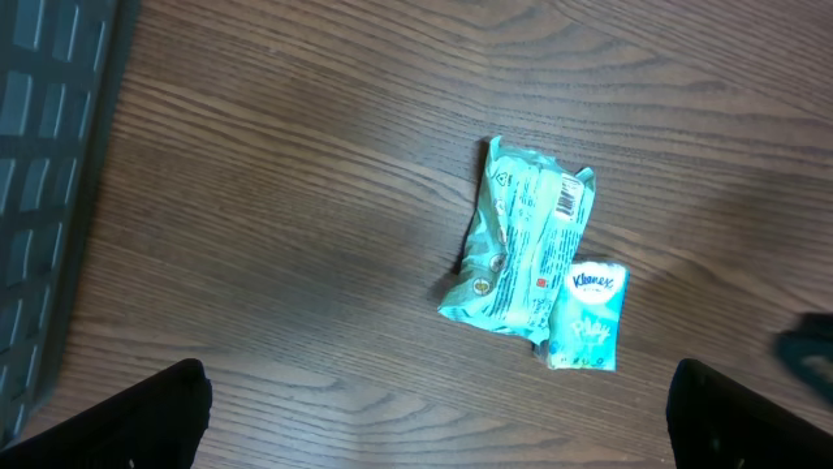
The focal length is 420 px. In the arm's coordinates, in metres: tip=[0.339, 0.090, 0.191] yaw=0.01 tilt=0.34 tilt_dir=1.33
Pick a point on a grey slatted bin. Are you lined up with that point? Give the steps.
Grey slatted bin: pixel (65, 37)
Where the gripper would land: (392, 249)
Error right in the image ≈ -0.150 m
Error up in the image ≈ 0.110 m
Image right, in the arm's axes = (cos(yaw), sin(yaw)) = (cos(0.01), sin(0.01)) = (1.000, 0.010)
Image up, in the arm's axes = (-sin(yaw), cos(yaw)) = (-0.010, 1.000)
Move = error right × image right + error up × image up = -0.150 × (1.000, 0.010) + 0.110 × (-0.010, 1.000) = (-0.151, 0.108) m
Target = tip + move = (0.339, 0.090) + (-0.151, 0.108) = (0.188, 0.198) m
Length of the move = √((-0.151)² + 0.108²) = 0.186 m
Lined up (within 0.02 m)? 0.186 ≥ 0.02, so no
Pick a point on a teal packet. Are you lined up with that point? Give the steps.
Teal packet: pixel (534, 197)
Where the gripper would land: (392, 249)
Error right in the image ≈ 0.089 m
Error up in the image ≈ 0.038 m
Image right, in the arm's axes = (cos(yaw), sin(yaw)) = (cos(0.01), sin(0.01)) = (1.000, 0.010)
Image up, in the arm's axes = (-sin(yaw), cos(yaw)) = (-0.010, 1.000)
Move = error right × image right + error up × image up = 0.089 × (1.000, 0.010) + 0.038 × (-0.010, 1.000) = (0.089, 0.039) m
Target = tip + move = (0.339, 0.090) + (0.089, 0.039) = (0.428, 0.129) m
Length of the move = √(0.089² + 0.039²) = 0.097 m
Lined up (within 0.02 m)? 0.097 ≥ 0.02, so no
